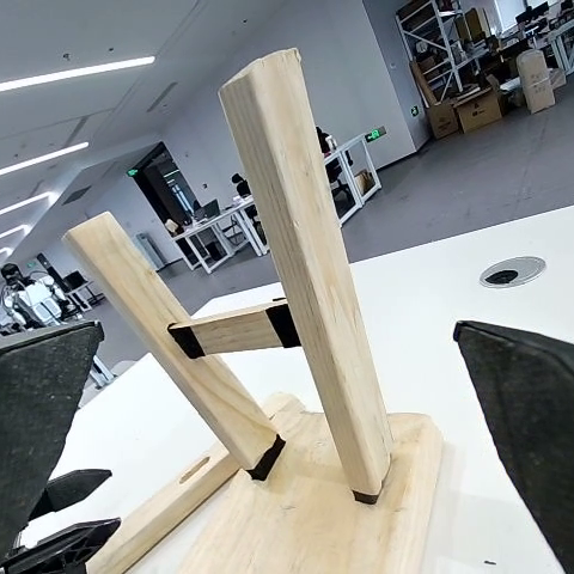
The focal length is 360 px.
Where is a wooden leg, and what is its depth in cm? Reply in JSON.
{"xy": [266, 102], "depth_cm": 12.7}
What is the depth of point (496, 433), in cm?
7.5
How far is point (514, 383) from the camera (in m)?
0.07
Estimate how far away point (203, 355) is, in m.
0.25
